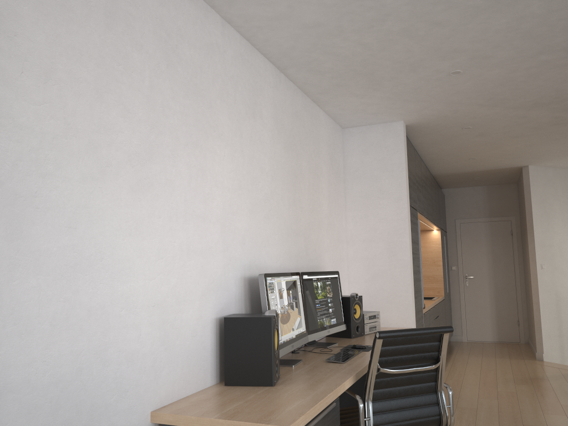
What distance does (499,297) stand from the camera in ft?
27.6

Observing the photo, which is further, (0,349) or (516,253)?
(516,253)

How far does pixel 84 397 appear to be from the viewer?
1656 mm

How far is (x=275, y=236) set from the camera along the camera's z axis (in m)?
3.22

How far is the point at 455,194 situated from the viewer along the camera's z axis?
8.84m

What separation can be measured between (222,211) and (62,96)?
43.3 inches

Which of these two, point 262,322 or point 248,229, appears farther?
point 248,229

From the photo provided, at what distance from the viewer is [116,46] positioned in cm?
192

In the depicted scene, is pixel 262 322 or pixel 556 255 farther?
pixel 556 255

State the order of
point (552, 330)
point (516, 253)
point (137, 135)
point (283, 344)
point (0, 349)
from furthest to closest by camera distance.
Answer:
point (516, 253), point (552, 330), point (283, 344), point (137, 135), point (0, 349)

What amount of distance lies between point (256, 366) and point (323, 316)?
1.25 meters

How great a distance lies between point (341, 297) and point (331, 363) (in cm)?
106

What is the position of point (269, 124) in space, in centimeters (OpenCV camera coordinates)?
(-10, -58, 325)

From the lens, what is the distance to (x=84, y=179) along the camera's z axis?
172cm

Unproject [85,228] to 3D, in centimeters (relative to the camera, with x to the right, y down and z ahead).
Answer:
(-69, 5, 171)

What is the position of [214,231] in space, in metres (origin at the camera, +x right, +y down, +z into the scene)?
(-0.35, 0.09, 2.51)

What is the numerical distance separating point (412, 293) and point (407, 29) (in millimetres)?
2535

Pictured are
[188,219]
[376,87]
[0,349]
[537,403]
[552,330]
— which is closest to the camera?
[0,349]

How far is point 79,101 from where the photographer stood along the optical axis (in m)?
1.72

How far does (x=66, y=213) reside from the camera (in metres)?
1.64

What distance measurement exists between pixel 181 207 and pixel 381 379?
1.33 metres

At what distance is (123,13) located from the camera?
1965mm

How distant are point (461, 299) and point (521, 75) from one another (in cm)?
574
